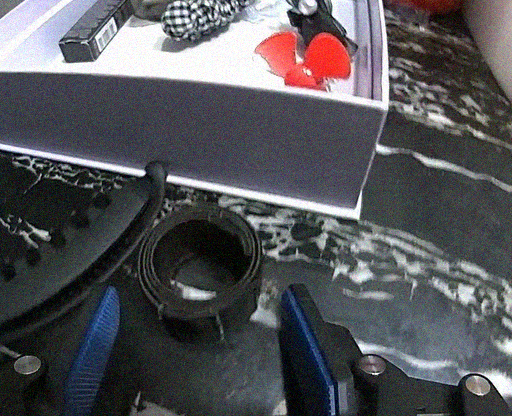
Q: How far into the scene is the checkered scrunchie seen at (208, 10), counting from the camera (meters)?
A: The checkered scrunchie seen at (208, 10) sits about 0.216 metres away.
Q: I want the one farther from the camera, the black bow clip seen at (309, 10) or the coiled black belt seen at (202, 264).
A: The more distant is the black bow clip.
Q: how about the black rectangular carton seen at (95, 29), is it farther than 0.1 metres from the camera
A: yes
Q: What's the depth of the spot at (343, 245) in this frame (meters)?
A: Roughly 0.149 metres.
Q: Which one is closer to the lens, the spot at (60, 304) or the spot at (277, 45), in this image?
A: Looks like the spot at (60, 304).
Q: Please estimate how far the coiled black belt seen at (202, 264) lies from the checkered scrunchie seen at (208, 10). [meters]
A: Close to 0.164 metres.
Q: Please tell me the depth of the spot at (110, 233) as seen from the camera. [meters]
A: I'd say 0.134 metres.
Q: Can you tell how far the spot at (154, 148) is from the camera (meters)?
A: Close to 0.154 metres.
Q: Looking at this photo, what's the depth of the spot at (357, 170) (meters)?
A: Roughly 0.135 metres.
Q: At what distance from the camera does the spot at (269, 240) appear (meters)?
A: 0.151 metres.
